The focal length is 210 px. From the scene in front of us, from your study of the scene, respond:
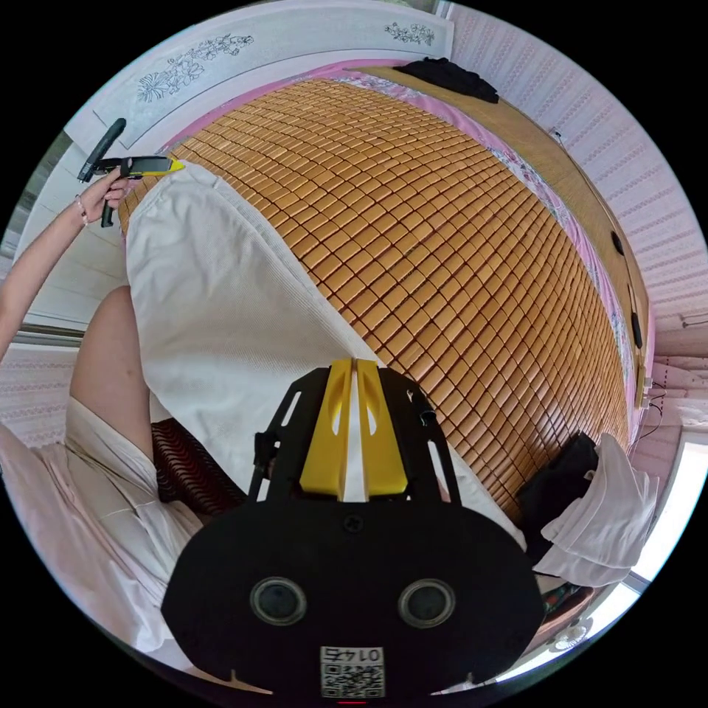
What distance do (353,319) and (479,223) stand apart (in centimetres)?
27.9

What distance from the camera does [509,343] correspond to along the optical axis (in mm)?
271

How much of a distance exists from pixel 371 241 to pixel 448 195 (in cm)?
17.9

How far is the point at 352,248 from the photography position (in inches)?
10.02

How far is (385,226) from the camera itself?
259mm

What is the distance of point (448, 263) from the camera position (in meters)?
0.264

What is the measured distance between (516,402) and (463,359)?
0.130m

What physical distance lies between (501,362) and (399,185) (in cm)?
32.2

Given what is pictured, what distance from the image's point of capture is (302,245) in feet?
0.814

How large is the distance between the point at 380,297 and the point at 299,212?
0.580 feet

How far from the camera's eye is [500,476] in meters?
0.259

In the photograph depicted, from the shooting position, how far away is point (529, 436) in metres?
0.267

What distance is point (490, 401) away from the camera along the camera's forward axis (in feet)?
0.870

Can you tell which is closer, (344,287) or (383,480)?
(383,480)

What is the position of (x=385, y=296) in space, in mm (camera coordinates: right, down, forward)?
(43, -79, 257)

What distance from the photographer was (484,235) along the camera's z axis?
0.879 feet

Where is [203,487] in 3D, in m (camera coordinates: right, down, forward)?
(-0.318, 0.279, 0.325)

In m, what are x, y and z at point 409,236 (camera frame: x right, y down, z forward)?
(0.083, -0.174, 0.261)

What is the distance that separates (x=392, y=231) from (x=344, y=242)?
0.072 metres

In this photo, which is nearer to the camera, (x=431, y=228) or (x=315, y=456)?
(x=315, y=456)

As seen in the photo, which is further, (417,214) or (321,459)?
(417,214)
